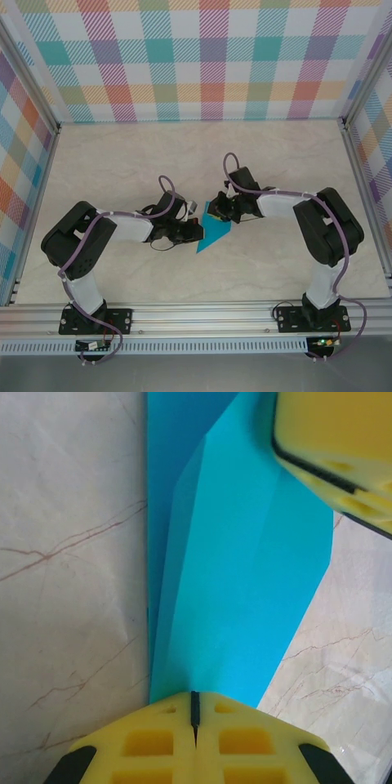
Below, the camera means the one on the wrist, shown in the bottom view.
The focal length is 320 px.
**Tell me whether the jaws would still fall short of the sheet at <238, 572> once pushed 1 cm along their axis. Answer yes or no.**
Yes.

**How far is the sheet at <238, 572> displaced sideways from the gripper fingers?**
Right: 0.5 in.

